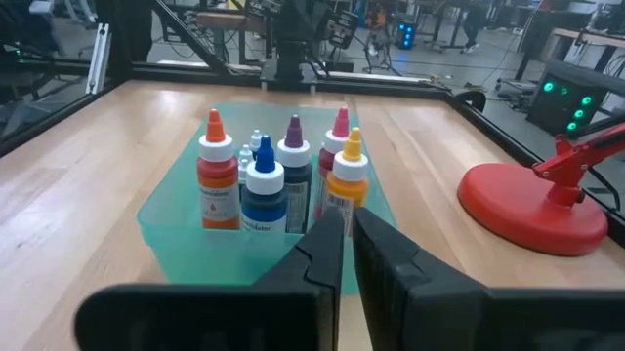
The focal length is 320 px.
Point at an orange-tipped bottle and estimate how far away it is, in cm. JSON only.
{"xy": [218, 167], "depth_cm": 24.2}
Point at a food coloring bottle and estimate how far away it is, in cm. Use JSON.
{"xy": [264, 205], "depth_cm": 22.8}
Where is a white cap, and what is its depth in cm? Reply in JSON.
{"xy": [264, 183], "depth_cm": 22.0}
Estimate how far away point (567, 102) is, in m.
3.144
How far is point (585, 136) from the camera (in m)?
0.324
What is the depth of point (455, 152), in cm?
50.3
